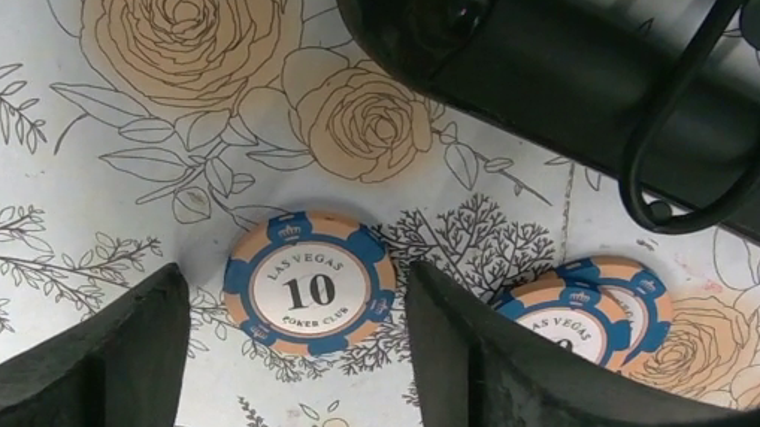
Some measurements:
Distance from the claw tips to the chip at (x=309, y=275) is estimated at 3 millimeters.
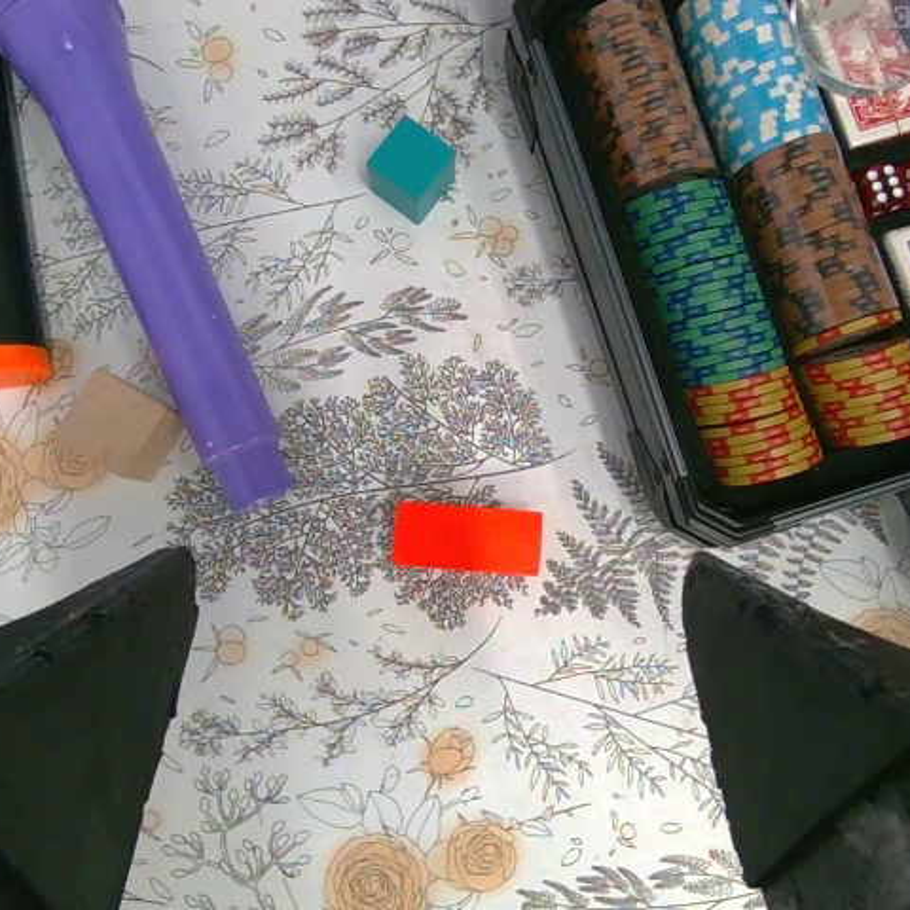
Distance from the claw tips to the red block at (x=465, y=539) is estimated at 155 millimeters.
